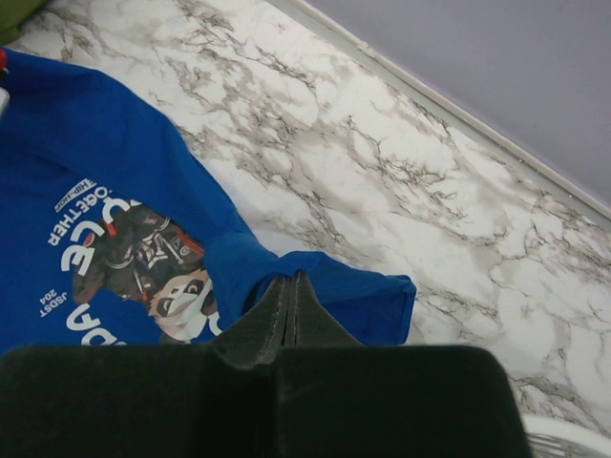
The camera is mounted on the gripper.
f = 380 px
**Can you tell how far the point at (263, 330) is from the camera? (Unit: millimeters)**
88 mm

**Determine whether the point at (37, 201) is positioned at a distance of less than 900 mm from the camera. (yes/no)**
yes

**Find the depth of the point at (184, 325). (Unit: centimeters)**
40.3 cm

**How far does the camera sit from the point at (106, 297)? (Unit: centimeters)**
40.4 cm

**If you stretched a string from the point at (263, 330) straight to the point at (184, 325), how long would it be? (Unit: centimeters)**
34.7 cm

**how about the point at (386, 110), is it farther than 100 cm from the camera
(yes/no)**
no

